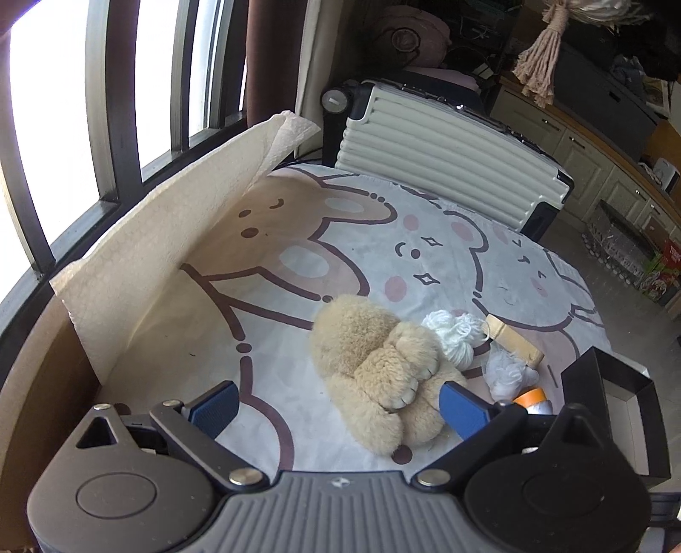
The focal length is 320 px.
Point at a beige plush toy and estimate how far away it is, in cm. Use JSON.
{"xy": [384, 369], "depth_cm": 24.1}
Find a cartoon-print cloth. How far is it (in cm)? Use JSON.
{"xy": [315, 233], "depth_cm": 44.0}
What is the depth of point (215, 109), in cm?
48.4
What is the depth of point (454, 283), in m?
0.430
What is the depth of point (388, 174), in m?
0.580
